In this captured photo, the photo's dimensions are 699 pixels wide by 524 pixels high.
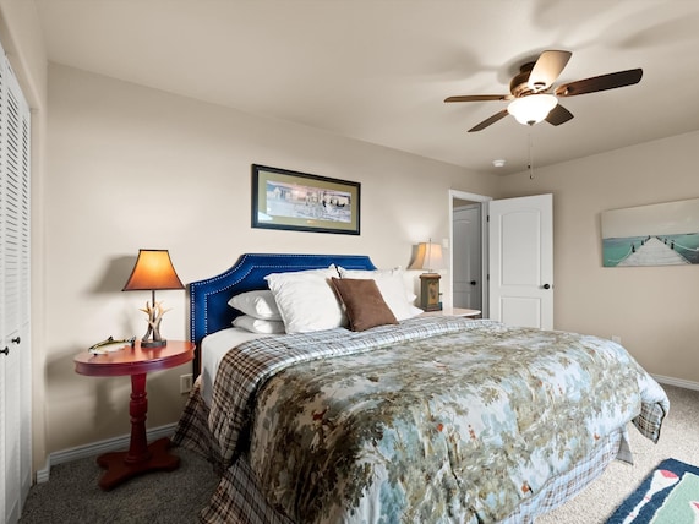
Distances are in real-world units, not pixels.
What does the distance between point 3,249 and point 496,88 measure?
2.87 m

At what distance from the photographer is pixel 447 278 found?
14.2 ft

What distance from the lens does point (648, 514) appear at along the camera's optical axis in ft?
5.44

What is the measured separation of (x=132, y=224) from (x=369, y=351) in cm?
178

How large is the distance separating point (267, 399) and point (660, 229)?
4001 mm

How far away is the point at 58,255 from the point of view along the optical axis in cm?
228

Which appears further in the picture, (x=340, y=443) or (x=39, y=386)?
(x=39, y=386)

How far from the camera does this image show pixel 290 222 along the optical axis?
317 cm

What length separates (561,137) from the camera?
11.4 ft

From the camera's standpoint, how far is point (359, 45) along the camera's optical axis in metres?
2.09

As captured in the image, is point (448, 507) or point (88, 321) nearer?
point (448, 507)

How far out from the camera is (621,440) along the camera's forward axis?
2.10m

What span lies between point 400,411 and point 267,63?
213cm

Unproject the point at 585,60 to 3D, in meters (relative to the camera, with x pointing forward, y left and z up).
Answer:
(2.15, -1.41, 1.20)

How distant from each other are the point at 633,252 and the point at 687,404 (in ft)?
4.79

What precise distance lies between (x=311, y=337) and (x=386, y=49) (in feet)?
5.58

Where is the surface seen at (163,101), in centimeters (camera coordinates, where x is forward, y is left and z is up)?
(263, 129, 112)

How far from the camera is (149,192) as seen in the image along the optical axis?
2553mm

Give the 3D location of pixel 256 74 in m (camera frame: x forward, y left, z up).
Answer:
(2.41, 0.60, 1.21)

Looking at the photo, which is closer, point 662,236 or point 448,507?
point 448,507

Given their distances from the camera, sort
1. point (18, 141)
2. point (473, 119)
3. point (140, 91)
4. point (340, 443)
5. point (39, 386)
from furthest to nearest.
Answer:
point (473, 119)
point (140, 91)
point (39, 386)
point (18, 141)
point (340, 443)

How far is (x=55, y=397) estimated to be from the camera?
2.28m

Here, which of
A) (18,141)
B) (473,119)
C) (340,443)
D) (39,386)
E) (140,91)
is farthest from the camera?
(473,119)
